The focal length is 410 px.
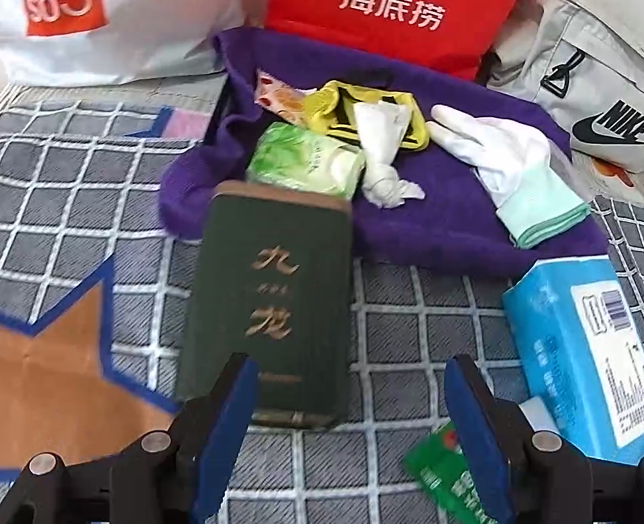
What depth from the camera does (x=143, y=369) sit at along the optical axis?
8.40 inches

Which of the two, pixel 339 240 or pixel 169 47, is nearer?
pixel 339 240

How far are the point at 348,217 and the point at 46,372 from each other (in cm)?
20.2

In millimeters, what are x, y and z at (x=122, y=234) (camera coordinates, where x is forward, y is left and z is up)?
(252, 136, 18)

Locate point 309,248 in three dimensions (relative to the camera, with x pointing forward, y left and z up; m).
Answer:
(0.205, 0.006, 0.007)

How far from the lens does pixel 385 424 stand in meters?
0.227

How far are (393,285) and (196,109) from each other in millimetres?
221

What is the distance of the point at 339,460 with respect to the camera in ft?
0.692

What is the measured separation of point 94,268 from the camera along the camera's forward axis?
0.237m

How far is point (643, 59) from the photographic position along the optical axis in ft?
1.063

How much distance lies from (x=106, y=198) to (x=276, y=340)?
6.99 inches

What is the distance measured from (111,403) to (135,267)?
0.285ft

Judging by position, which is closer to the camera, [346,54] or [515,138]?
[515,138]

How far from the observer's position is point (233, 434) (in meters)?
0.093

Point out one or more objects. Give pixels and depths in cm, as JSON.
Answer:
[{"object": "white glove", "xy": [504, 157], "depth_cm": 31.1}, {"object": "checked bedspread", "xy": [47, 210], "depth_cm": 24.8}, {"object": "grey Nike bag", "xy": [590, 104], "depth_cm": 36.2}, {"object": "yellow pouch", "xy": [331, 104], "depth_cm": 30.4}, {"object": "dark green box", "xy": [272, 309], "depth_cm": 18.4}, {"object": "crumpled white cloth", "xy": [381, 163], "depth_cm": 29.3}]

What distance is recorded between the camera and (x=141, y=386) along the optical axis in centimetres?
20.8

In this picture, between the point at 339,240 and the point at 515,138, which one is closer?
the point at 339,240

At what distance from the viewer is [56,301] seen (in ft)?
0.719
